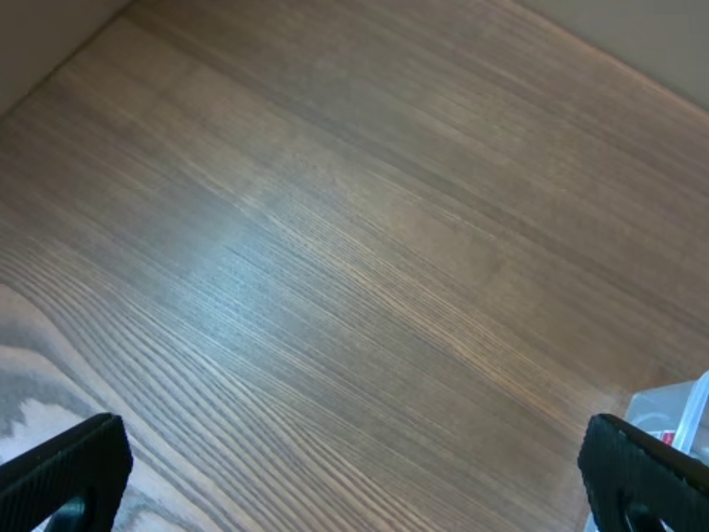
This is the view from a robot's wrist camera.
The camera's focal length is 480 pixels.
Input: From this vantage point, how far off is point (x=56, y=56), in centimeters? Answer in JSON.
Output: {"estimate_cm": 47.0}
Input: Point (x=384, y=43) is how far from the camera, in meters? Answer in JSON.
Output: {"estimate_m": 0.510}
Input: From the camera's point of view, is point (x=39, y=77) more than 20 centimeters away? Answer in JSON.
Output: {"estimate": true}
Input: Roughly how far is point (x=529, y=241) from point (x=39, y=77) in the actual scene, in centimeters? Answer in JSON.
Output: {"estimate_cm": 49.8}
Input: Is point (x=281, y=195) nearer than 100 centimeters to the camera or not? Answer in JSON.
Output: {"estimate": true}
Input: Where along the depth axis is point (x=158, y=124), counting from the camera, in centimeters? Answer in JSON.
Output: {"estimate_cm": 46.4}
